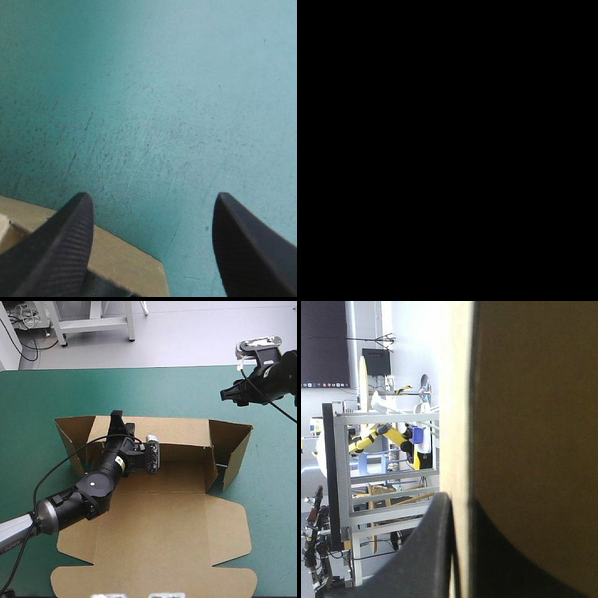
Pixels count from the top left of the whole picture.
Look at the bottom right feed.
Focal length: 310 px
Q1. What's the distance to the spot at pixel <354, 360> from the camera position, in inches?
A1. 211.6 in.

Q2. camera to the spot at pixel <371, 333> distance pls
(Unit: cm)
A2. 539.7 cm.

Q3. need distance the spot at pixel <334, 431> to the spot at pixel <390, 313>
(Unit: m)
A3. 4.017 m.

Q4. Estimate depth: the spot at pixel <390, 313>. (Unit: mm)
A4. 5024 mm.

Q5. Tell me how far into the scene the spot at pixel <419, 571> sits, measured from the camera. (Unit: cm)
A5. 7.0 cm.

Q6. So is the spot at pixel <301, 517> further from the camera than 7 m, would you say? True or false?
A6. False.

